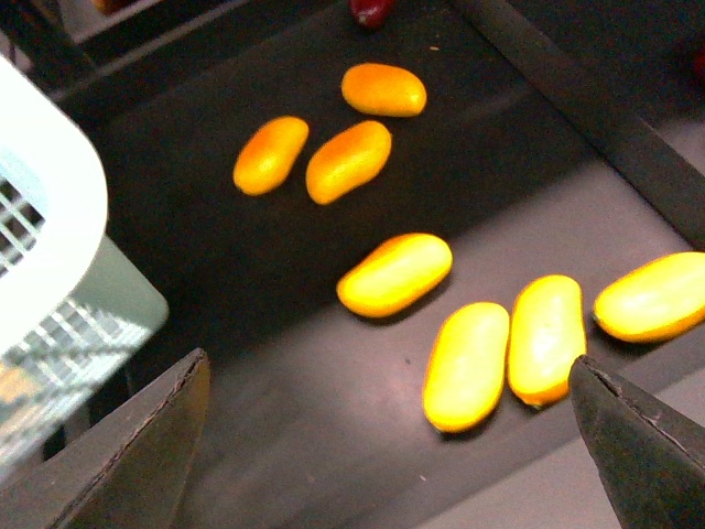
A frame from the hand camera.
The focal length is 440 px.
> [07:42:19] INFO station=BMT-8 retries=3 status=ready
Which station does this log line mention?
BMT-8
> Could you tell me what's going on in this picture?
Several yellow-orange, mango-like objects are scattered on a dark surface beside a pale basket with a grid pattern, with two dark gripper fingers reaching in from the bottom.
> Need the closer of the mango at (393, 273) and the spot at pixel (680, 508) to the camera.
spot at pixel (680, 508)
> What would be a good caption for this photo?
Golden oval fruits scattered across a dark surface in front of a gripper.
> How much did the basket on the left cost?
I can't tell its price from the photo.
